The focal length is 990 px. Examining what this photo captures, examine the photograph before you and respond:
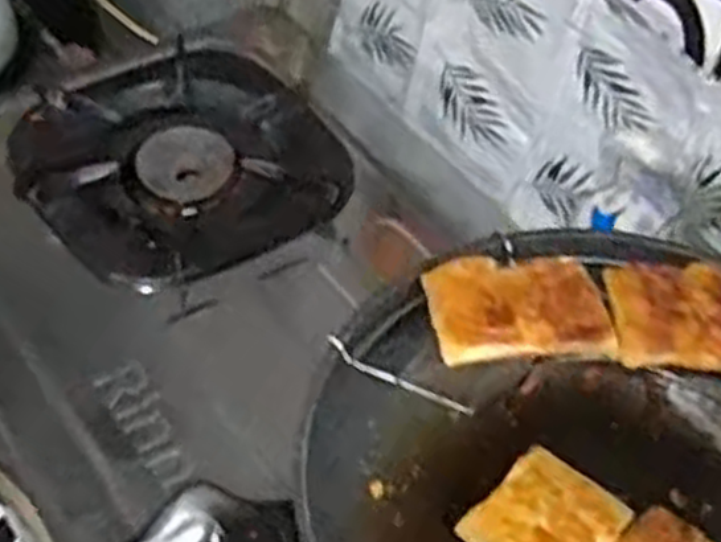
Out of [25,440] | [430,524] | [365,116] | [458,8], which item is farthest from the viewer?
[365,116]

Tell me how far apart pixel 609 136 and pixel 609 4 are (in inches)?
3.56

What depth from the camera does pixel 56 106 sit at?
0.768 metres

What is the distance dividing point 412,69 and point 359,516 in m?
0.501

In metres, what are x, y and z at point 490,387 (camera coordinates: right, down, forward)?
(0.074, 0.067, 0.561)

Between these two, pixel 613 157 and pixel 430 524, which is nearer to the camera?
pixel 430 524

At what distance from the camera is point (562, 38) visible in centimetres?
75.0

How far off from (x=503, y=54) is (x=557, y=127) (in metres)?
0.075

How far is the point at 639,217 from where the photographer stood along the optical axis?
2.297 feet

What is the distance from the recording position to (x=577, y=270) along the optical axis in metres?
0.519

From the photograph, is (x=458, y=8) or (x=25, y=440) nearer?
(x=25, y=440)

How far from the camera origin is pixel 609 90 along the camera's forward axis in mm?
724

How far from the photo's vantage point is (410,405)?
0.545 m

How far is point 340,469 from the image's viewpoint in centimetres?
50.6

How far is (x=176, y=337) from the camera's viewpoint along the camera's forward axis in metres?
0.657

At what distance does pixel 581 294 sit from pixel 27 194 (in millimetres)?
399

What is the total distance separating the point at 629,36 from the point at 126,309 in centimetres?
38.8

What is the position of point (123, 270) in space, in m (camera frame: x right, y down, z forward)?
(-0.159, 0.000, 0.677)

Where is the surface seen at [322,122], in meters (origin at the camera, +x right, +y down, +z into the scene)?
(-0.028, -0.109, 0.747)

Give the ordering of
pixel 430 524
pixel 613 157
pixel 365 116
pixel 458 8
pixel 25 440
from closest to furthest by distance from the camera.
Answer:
pixel 430 524
pixel 25 440
pixel 613 157
pixel 458 8
pixel 365 116

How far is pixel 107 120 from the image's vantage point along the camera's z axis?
2.523 feet

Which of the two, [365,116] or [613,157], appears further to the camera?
[365,116]

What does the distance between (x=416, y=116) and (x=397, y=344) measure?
16.25 inches
